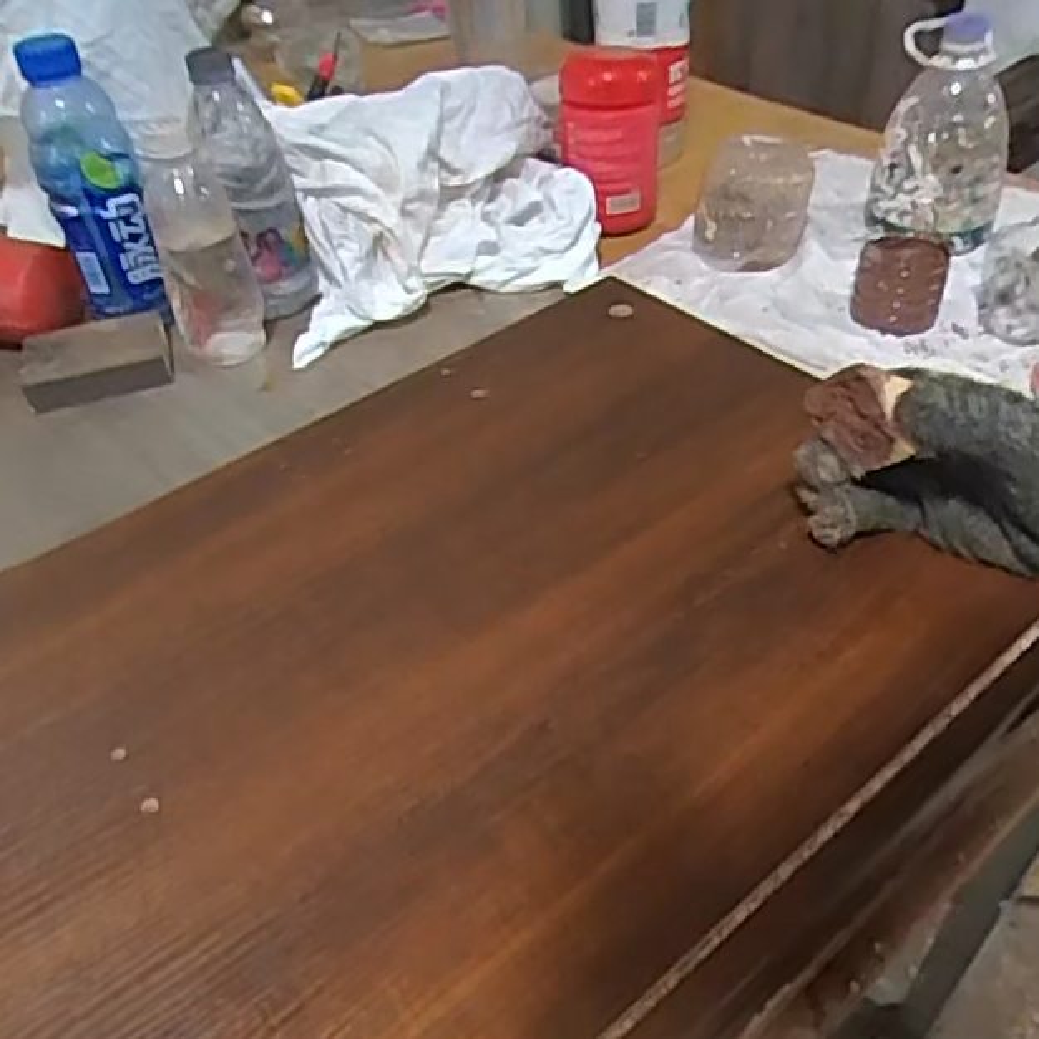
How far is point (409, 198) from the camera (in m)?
0.742
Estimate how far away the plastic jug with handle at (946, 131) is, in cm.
78.3
